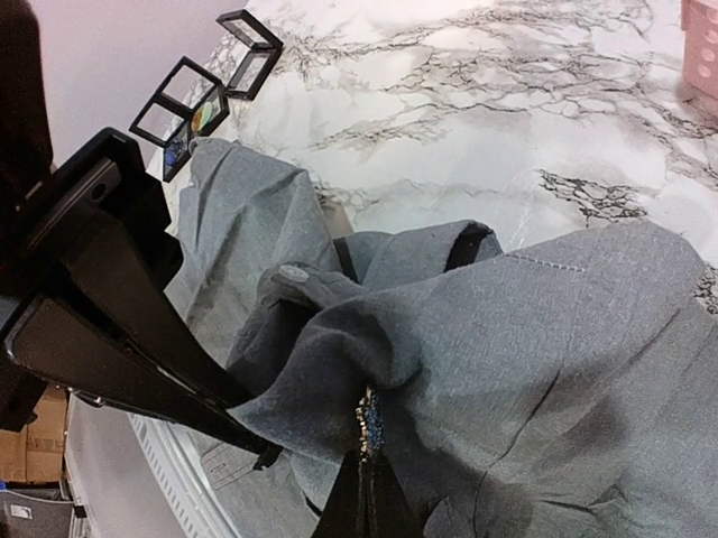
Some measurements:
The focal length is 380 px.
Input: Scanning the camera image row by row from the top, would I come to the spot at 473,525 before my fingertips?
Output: No.
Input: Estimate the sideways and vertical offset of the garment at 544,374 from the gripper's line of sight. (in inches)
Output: Correction is 2.1 in to the right and 0.6 in up.
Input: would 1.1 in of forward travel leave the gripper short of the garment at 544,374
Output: no
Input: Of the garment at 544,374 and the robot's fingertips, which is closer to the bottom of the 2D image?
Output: The robot's fingertips are nearer the bottom of the 2D image than the garment at 544,374.
